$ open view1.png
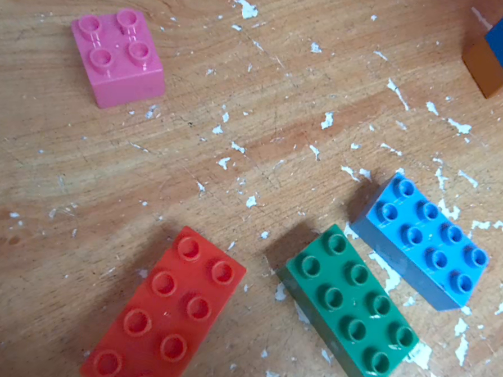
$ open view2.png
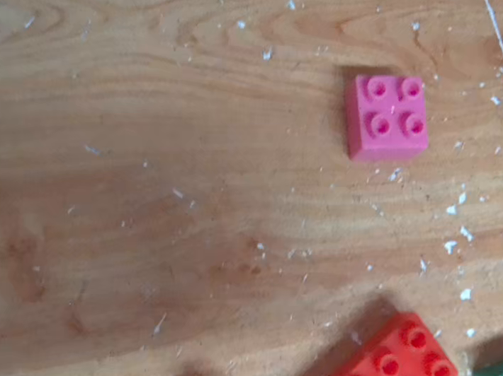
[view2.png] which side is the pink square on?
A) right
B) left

A)

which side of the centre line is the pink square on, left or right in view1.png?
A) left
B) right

A)

